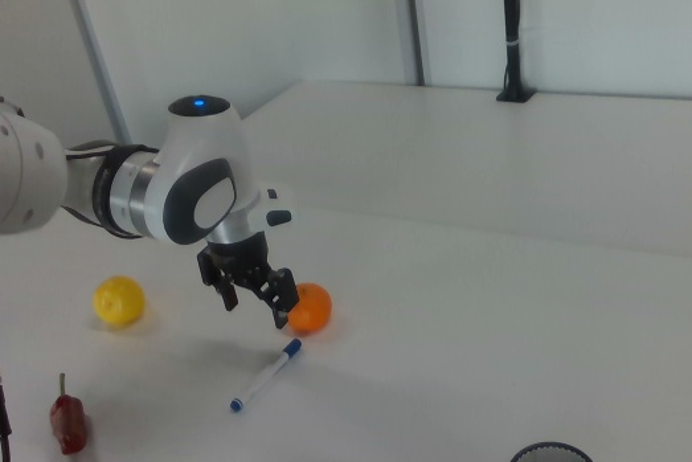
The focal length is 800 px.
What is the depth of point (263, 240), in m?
1.06
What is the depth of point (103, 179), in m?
0.90
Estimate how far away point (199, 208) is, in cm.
89.1
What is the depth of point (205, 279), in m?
1.14
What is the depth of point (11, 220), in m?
0.67
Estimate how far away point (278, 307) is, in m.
1.10
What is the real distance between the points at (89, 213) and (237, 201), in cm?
17.0
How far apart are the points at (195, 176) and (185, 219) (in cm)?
4.8
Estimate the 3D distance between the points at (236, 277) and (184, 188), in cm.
24.6
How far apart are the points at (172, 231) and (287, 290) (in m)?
0.23
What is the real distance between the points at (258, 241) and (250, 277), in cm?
6.1
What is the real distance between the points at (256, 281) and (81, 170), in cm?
28.1
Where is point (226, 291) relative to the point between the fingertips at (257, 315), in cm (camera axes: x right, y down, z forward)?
-4.2, -3.5, -0.7
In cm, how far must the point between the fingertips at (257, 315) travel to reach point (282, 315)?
6.1
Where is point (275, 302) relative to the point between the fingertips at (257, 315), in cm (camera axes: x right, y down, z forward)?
3.5, -2.2, -5.5
